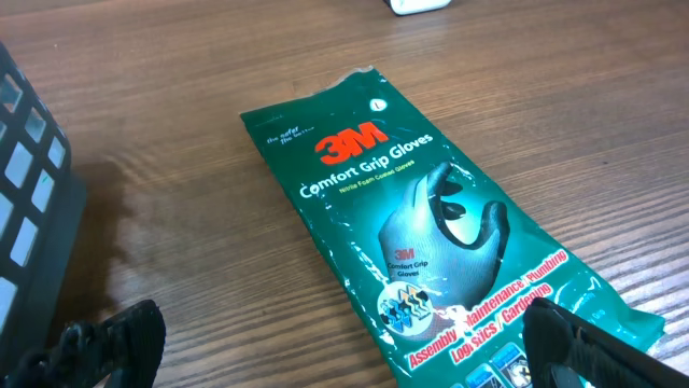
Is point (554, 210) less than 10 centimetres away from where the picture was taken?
No
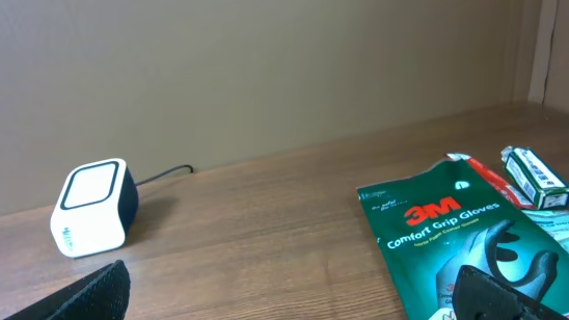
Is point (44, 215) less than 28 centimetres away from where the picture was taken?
No
